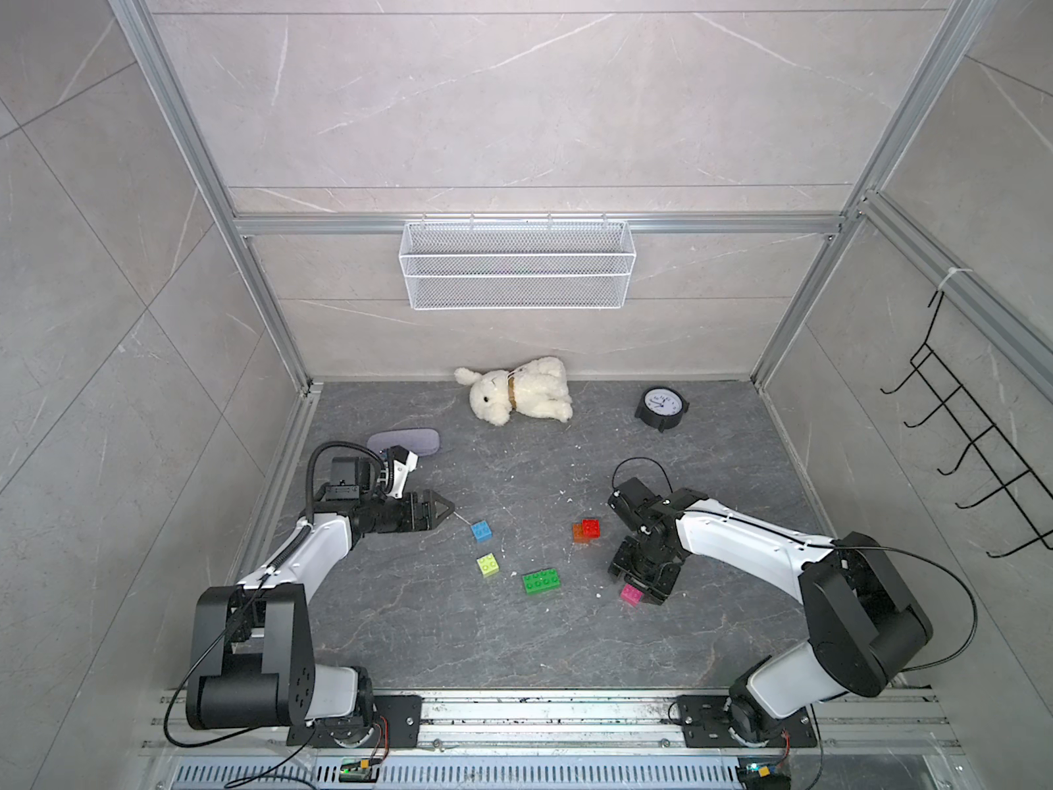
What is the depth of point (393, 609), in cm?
86.9
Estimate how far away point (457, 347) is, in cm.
118.0
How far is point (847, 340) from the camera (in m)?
0.966
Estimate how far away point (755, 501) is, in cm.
101.1
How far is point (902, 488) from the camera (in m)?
0.836
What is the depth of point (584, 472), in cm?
105.5
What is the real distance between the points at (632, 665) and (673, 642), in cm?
8.6
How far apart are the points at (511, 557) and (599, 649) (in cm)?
22.3
